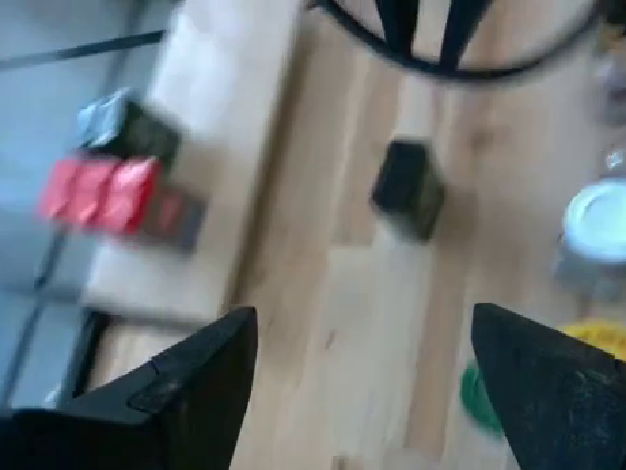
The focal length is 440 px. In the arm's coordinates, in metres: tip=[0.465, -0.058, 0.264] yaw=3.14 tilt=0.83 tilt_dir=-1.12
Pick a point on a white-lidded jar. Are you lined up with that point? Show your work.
White-lidded jar: at (617, 211)
Going straight down, the gripper lands at: (487, 389)
Offset right in the image: about 0.090 m
Offset up in the image: about 0.080 m
Image right, in the arm's axes = (cos(yaw), sin(yaw)) = (cos(3.14), sin(3.14)) = (-1.000, 0.002)
Image up, in the arm's axes = (-sin(yaw), cos(yaw)) = (-0.002, -1.000)
Move = offset right * image right + offset up * image up = 0.090 * (-1.000, 0.002) + 0.080 * (-0.002, -1.000) = (-0.090, -0.080) m
New position = tip + move = (0.465, -0.058) + (-0.090, -0.080) = (0.375, -0.138) m
Distance to move = sqrt((-0.090)^2 + (-0.080)^2) = 0.120 m
Lined up (within 0.02 m)? 0.120 >= 0.02, so no
